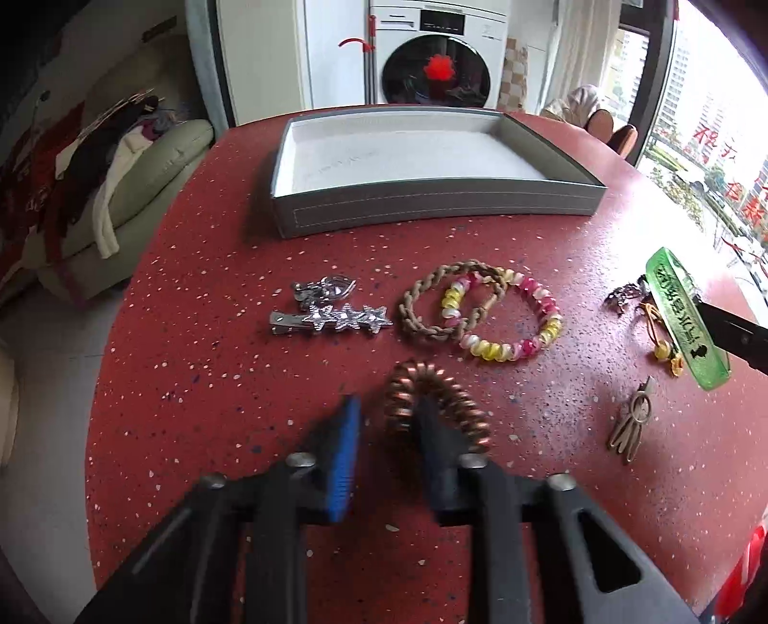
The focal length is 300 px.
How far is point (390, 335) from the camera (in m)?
0.157
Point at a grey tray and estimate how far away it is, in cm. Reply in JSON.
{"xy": [353, 167], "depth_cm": 25.6}
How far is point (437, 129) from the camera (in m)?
0.327
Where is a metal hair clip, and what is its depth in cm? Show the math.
Location: (331, 289)
Edge pixels: (294, 297), (354, 285)
Apparent size = √((354 - 294)² + (297 - 285)²) = 61 px
Real size ≈ 3.6 cm
Depth = focal length × real size / apparent size = 300 × 3.6 / 61 = 17.7 cm
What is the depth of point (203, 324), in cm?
16.3
